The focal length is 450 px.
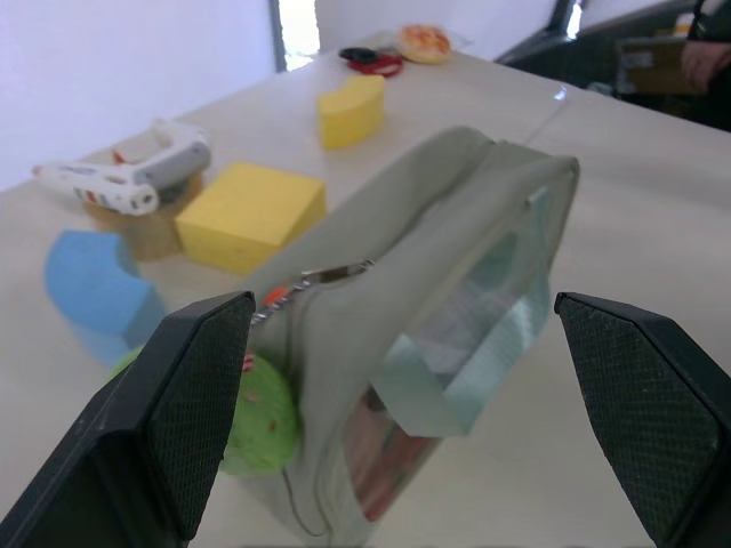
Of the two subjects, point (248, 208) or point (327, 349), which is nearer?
point (327, 349)

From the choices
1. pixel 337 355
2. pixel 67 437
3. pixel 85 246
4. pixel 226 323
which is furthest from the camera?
pixel 85 246

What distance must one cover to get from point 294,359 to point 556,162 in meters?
0.187

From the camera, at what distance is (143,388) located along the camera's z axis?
0.061m

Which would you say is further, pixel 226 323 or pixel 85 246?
pixel 85 246

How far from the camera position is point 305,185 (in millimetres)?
404

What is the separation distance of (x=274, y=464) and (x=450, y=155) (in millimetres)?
194

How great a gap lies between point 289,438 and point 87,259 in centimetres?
25.2

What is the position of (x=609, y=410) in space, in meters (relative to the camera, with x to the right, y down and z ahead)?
(0.044, 0.025, 0.081)

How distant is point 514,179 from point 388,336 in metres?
0.126

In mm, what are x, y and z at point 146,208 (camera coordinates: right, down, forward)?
(-182, -56, 372)

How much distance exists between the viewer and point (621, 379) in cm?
7.8

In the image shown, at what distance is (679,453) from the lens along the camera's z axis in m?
0.064

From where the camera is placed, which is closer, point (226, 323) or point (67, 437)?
point (67, 437)

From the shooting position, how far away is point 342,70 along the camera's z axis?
2.316 feet

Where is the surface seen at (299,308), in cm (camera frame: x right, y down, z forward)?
(-2.6, 1.3, 17.7)

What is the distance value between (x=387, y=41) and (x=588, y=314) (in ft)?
2.549

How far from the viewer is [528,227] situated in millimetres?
245

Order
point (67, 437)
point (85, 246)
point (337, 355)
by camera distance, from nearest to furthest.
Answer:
point (67, 437) → point (337, 355) → point (85, 246)

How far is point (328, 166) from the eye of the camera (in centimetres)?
51.4

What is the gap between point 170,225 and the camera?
0.385 m

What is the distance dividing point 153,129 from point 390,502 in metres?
0.386

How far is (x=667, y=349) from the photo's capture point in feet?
0.226
